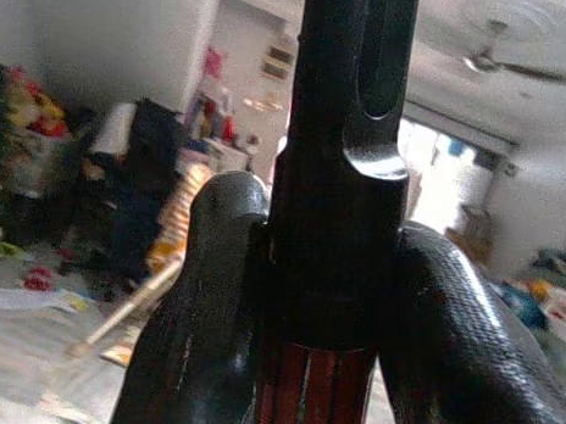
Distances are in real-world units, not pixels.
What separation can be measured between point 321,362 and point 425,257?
0.025 m

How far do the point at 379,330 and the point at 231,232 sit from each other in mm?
29

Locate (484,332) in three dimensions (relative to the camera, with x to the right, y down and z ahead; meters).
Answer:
(0.025, 0.015, 0.062)

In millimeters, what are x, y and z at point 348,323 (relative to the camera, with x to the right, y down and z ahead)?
(10, 18, 80)

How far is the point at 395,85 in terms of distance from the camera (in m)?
0.072

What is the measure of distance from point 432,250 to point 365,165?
1.7cm

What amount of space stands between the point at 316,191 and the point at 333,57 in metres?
0.019

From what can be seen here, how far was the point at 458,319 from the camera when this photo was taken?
0.210 feet

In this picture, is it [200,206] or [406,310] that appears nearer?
[406,310]

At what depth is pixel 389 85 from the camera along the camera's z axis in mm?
72

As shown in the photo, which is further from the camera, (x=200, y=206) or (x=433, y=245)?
(x=200, y=206)

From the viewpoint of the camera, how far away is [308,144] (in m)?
0.071

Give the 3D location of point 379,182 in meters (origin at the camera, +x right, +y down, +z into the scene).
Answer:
(0.014, -0.004, 0.072)

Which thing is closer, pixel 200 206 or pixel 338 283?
pixel 338 283

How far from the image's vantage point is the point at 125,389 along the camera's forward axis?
0.063m

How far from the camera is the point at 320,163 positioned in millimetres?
71

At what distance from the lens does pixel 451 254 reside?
7.5 cm

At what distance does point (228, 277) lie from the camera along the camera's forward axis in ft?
0.235

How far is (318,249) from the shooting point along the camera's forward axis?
0.245 feet

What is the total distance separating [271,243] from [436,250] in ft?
0.083
